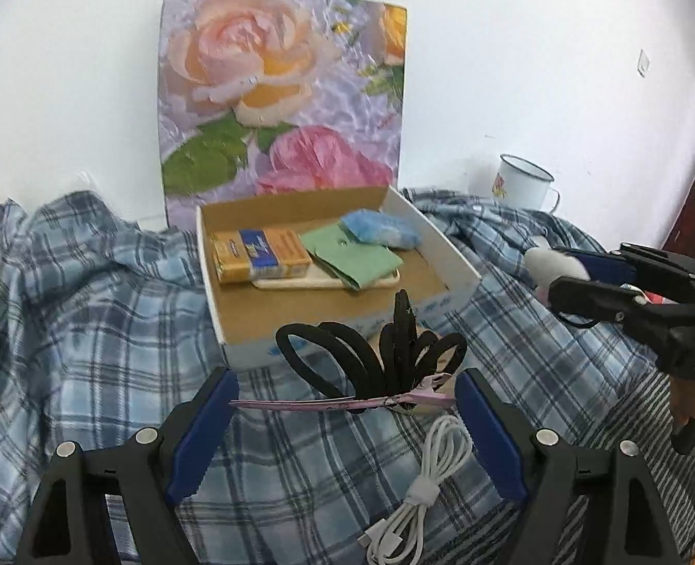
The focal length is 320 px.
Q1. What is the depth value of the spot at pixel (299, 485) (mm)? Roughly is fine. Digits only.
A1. 157

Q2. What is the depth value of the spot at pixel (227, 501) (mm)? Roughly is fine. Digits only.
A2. 147

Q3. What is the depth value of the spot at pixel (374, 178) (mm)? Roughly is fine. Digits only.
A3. 394

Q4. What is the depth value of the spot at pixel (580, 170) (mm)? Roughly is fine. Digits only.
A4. 677

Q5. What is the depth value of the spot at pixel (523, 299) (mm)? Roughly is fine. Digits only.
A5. 326

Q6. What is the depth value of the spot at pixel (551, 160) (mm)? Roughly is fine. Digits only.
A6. 611

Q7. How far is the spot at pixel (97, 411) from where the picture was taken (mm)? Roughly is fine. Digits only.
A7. 164

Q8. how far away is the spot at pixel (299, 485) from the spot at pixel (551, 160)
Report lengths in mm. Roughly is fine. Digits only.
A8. 807

